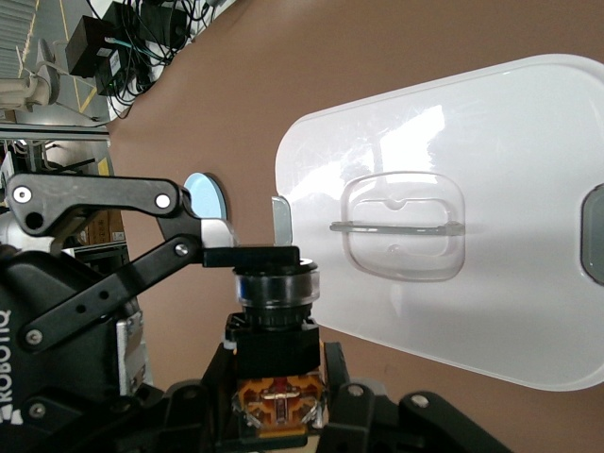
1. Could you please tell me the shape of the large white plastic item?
A rectangle with rounded corners.
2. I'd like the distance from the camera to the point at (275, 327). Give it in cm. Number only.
13.2
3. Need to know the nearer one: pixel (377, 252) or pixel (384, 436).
pixel (384, 436)
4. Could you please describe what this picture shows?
A black robotic gripper is over a brown surface, near a large white plastic lid with grey clips and a small light blue object, with cables and equipment in the background.
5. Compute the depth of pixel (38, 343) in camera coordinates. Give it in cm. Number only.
13.9
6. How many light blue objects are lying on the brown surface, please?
Just one.
